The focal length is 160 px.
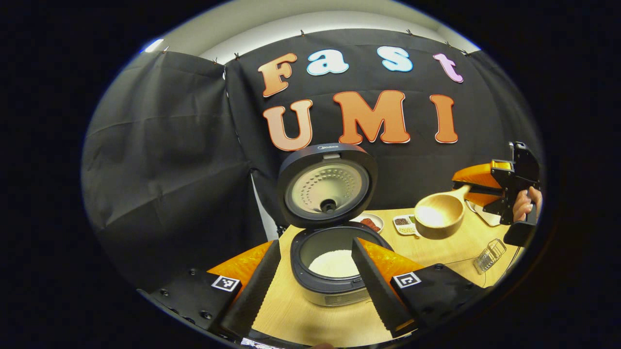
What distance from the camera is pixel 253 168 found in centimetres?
99.6

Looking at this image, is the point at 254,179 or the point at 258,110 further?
the point at 254,179

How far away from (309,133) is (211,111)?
618mm

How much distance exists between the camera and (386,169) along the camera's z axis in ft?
2.321

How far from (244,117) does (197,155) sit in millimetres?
442

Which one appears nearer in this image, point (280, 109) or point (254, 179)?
point (280, 109)

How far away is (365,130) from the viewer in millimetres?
674

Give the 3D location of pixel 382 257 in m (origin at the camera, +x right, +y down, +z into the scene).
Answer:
(0.056, 0.071, 0.097)

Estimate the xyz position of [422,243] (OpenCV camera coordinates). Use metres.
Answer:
(0.411, 0.274, 0.412)

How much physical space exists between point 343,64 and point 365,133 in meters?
0.448

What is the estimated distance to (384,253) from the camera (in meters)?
0.102

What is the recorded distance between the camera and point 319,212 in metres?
0.395

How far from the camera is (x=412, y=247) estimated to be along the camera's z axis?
0.410 metres

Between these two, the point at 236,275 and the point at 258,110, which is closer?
the point at 236,275

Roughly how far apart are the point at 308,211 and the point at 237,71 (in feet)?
3.901

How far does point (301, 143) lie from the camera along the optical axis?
0.826 meters

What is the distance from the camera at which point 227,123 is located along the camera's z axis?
83.7cm

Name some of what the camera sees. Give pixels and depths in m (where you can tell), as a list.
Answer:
- rice cooker (335, 271): 0.344 m
- wooden spoon (439, 216)
- light wooden table (451, 252)
- wire chopstick holder (490, 254)
